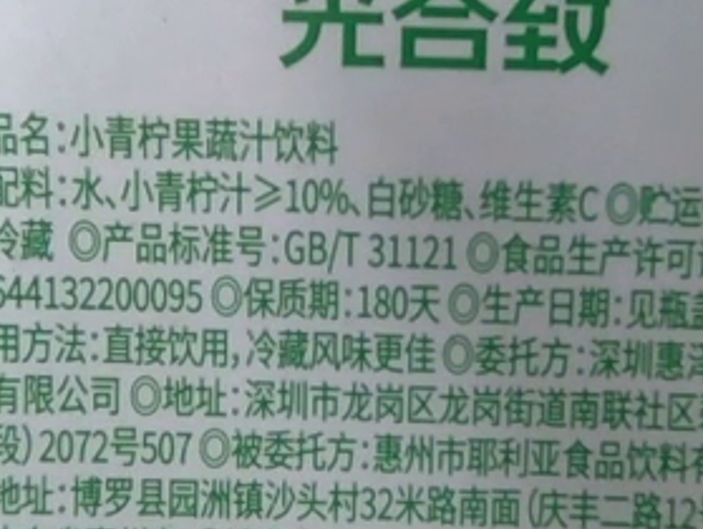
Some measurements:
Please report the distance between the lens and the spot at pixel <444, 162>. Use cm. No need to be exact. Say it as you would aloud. Six centimetres.
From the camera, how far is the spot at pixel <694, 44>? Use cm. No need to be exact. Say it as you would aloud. Five centimetres.
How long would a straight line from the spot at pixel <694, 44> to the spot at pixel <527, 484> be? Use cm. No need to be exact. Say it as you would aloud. Three centimetres.
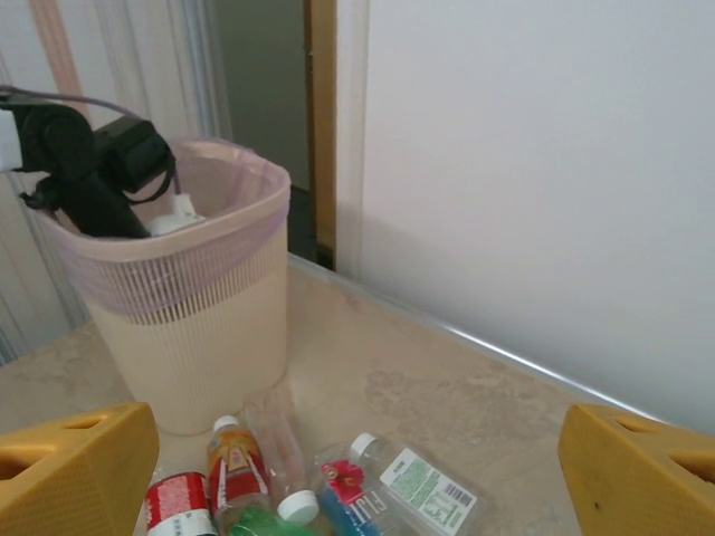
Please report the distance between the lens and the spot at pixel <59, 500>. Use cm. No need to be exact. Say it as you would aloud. Seven centimetres.
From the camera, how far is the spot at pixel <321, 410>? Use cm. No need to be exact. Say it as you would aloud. Sixty centimetres.
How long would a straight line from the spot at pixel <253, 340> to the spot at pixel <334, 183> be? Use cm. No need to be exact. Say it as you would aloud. Forty-three centimetres.
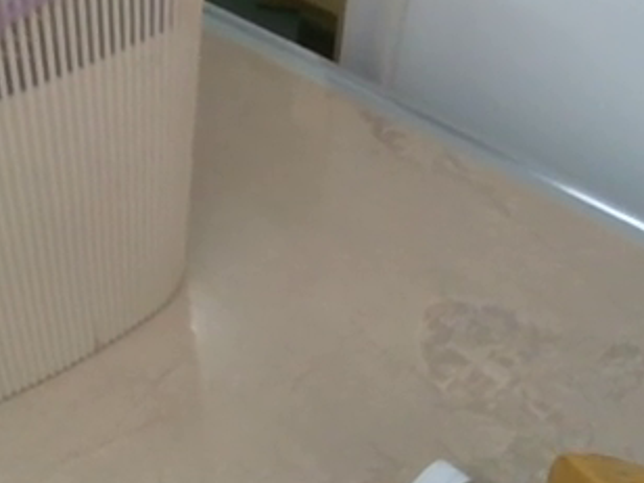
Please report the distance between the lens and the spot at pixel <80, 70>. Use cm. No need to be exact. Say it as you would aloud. Thirty-three centimetres.
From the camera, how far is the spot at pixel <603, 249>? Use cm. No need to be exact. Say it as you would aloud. Fifty-eight centimetres.
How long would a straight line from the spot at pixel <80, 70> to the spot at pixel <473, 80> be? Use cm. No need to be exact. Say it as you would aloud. Forty-seven centimetres.
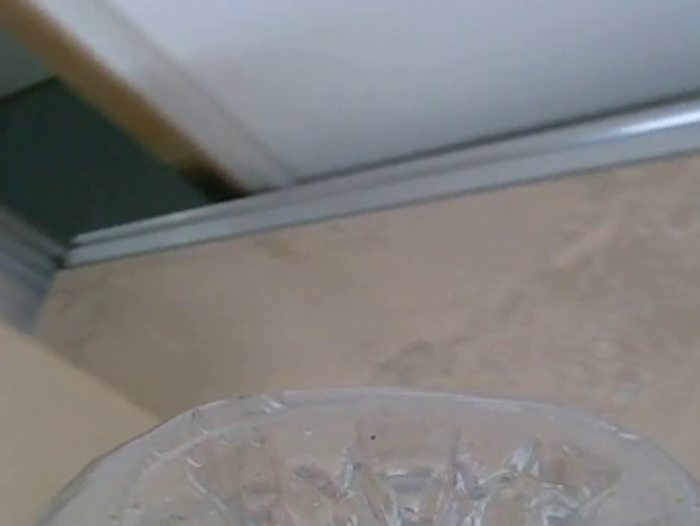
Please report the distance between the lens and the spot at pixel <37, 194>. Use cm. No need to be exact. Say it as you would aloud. Two hundred eighty-three centimetres.
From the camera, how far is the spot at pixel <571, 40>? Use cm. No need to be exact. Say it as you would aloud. Fifty-seven centimetres.
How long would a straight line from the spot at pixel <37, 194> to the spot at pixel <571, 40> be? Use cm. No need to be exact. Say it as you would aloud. Two hundred fifty-eight centimetres.
